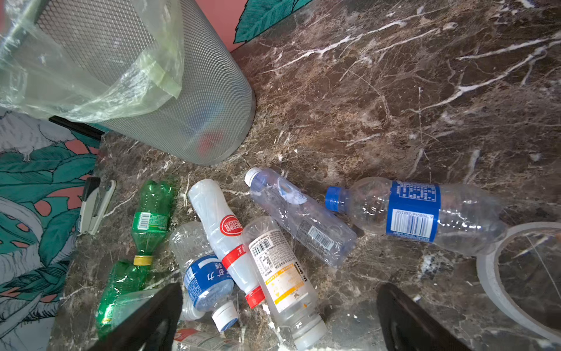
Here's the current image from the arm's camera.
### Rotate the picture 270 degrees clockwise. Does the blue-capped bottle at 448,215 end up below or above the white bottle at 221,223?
Above.

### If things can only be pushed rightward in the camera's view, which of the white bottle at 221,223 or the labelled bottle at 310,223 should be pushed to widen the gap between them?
The labelled bottle.

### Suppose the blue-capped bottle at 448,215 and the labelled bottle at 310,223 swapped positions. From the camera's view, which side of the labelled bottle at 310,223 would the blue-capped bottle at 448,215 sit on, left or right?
Left.

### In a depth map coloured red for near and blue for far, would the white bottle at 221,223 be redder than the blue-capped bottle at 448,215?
No.

